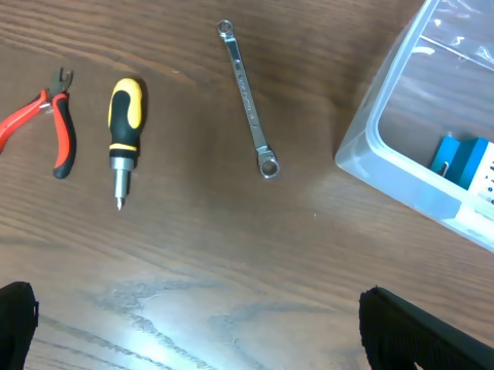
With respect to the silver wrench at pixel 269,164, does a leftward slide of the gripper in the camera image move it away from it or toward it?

away from it

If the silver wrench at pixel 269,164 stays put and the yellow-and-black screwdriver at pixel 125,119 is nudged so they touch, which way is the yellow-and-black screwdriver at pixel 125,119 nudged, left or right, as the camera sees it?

right

